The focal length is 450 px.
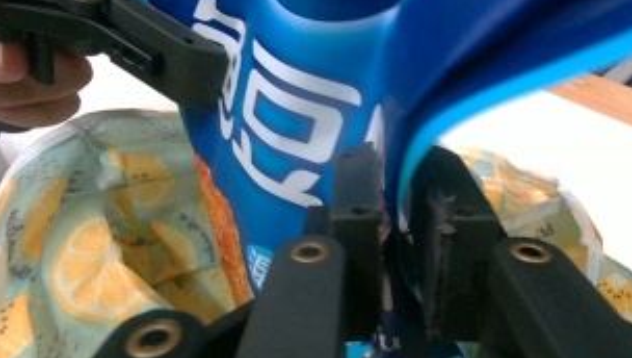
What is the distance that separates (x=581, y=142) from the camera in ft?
1.013

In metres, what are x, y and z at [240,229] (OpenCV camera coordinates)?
(-0.021, 0.014, 0.129)

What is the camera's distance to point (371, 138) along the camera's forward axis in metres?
0.092

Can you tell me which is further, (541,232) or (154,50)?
(541,232)

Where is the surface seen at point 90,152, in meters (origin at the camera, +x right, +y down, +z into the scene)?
(-0.099, -0.012, 0.207)

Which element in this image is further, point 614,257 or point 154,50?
point 614,257

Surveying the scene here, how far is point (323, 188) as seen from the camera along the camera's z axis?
102mm

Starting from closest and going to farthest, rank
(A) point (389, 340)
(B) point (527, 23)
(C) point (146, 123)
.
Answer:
(B) point (527, 23)
(A) point (389, 340)
(C) point (146, 123)

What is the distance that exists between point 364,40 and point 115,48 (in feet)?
0.284

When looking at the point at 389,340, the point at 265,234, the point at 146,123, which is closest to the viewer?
the point at 389,340

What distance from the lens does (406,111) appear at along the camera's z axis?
0.253ft

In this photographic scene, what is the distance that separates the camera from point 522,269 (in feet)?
0.214

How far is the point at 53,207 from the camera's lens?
0.613 ft

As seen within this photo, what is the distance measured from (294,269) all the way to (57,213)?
0.157m

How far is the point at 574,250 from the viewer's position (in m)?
0.177

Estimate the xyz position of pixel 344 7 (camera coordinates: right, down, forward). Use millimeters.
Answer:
(6, -39, 101)

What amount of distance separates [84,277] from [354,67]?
132 mm

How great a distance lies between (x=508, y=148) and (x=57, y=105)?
27.2cm

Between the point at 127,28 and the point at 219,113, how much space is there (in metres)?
0.039

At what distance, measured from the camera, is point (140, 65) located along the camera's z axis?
142mm

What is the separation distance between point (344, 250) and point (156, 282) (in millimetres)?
163

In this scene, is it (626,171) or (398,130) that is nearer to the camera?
(398,130)

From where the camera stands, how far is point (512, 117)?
0.336m
